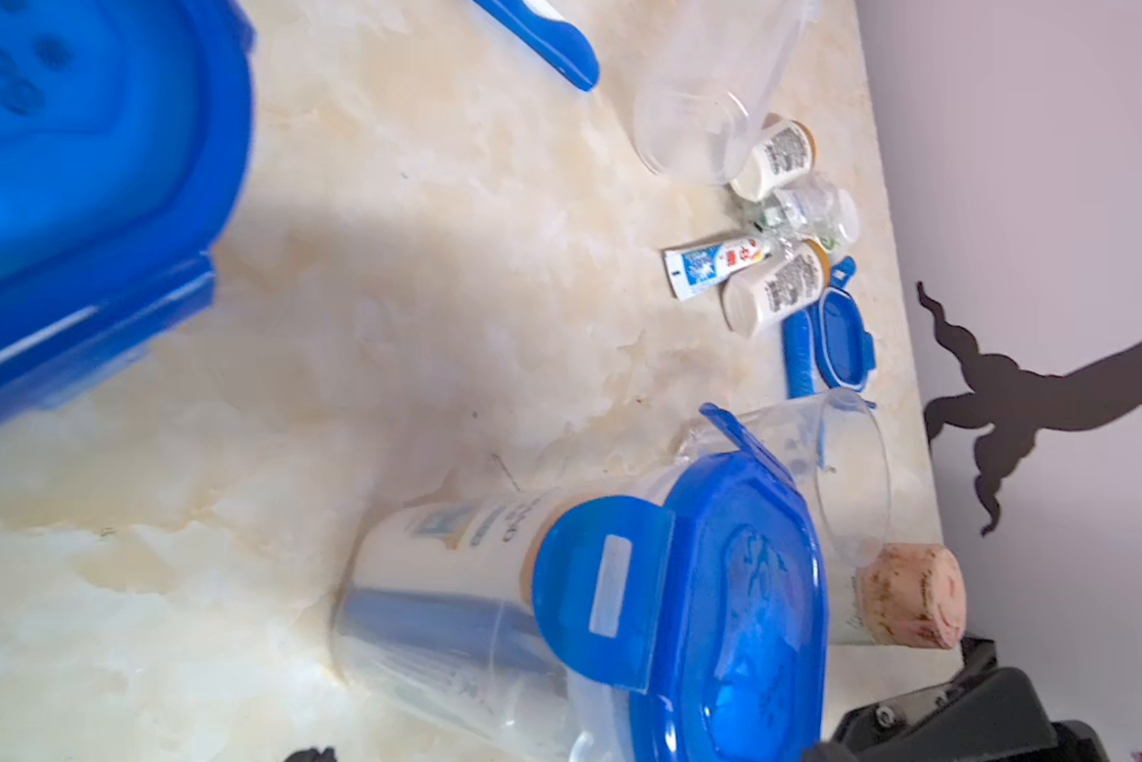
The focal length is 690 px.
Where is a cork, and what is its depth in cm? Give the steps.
Location: (909, 585)
Edge pixels: (857, 596), (964, 596)
Apparent span = 964 - 857 = 107 px
Real span ≈ 5.4 cm
Distance = focal length * real span / apparent span = 690 * 5.4 / 107 = 34.8 cm
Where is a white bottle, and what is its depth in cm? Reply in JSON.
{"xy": [779, 286], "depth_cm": 45.5}
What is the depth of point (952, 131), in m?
0.722
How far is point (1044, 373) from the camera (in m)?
0.677
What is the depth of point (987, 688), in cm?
20.6
